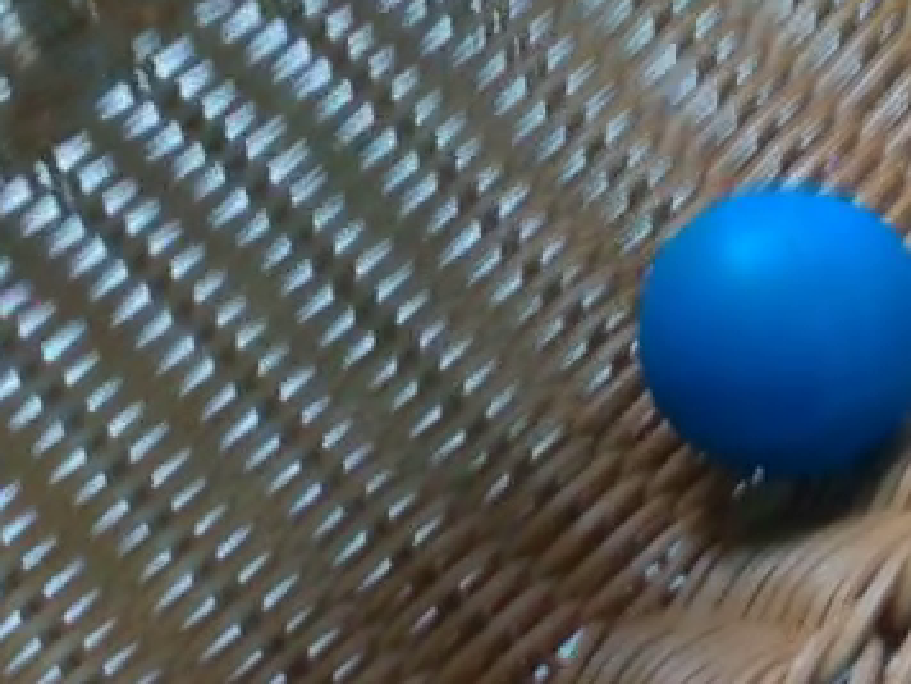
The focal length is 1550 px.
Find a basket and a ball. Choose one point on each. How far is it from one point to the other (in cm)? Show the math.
Basket: pixel (185, 352), depth ≈ 26.8 cm
Ball: pixel (786, 326), depth ≈ 23.3 cm
Difference in the image plane ≈ 9.7 cm
Depth difference = 26.8 - 23.3 = 3.5 cm
Straight-line distance = √(difference in the image plane² + depth difference²) = √(9.7² + 3.5²) = 10.3 cm
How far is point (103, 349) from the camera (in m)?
0.26
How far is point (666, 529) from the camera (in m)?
0.27
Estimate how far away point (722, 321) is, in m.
0.24
